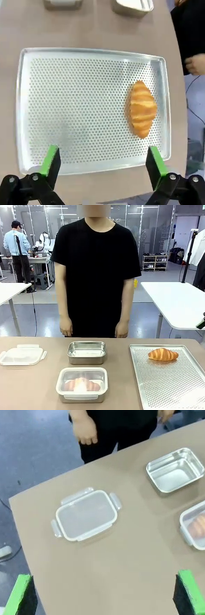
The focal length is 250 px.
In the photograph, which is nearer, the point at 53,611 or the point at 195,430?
the point at 53,611

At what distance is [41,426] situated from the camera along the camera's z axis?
2143mm

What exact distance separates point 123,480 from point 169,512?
0.625 feet

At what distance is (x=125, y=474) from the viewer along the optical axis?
0.872 meters

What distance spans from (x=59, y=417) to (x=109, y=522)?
1693mm

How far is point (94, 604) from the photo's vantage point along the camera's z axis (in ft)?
2.346

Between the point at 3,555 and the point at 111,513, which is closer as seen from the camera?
the point at 111,513

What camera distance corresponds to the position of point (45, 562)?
775mm

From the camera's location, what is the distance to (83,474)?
88.6 cm

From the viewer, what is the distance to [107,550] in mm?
775

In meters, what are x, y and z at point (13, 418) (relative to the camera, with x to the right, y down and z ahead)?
(-0.866, -0.914, 2.220)

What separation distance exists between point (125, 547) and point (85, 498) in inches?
8.43

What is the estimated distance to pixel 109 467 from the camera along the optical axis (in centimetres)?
88.9

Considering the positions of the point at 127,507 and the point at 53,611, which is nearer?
the point at 53,611

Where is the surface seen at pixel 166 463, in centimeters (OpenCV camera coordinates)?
(22.7, -17.5, 86.0)

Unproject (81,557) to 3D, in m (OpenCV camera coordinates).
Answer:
(-0.066, 0.139, 0.774)

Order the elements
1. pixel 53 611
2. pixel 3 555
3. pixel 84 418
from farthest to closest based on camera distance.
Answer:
pixel 3 555 > pixel 84 418 > pixel 53 611

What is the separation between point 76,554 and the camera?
2.554ft

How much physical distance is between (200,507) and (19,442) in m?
1.801

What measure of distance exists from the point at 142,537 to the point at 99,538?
0.136m

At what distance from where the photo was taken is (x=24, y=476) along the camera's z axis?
195.7cm

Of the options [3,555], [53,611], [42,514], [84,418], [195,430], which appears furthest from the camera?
[3,555]

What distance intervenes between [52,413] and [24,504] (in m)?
1.618
